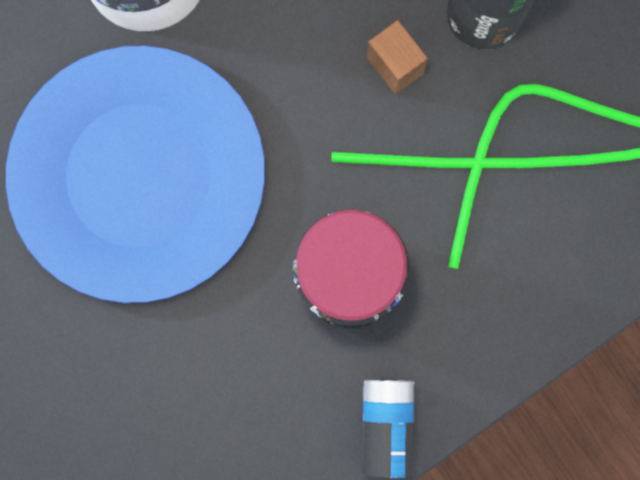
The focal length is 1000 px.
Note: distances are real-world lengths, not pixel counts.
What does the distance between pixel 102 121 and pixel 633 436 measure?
0.985 m

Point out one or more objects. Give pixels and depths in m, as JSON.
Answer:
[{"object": "block", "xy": [396, 57], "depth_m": 0.660}, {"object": "plate", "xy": [135, 174], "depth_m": 0.691}]

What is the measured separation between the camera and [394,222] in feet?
2.253

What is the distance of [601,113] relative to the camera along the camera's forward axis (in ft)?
2.252

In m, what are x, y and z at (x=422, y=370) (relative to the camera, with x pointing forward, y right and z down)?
(0.675, 0.070, 0.089)

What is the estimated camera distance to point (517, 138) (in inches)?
27.20

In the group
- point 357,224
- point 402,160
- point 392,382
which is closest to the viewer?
point 357,224

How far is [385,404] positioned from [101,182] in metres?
0.248

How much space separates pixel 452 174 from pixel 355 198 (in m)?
0.069

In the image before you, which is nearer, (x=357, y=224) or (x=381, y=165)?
(x=357, y=224)

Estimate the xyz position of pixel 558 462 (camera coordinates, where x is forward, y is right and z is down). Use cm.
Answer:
(139.5, 33.4, 31.2)

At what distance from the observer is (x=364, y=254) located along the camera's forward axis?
581 millimetres

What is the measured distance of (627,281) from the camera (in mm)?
678

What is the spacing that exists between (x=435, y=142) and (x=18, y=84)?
0.974 feet

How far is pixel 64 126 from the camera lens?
691 mm

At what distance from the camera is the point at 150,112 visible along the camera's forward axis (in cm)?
69.5

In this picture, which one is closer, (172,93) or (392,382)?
(392,382)

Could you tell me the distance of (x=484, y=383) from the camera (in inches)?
26.51
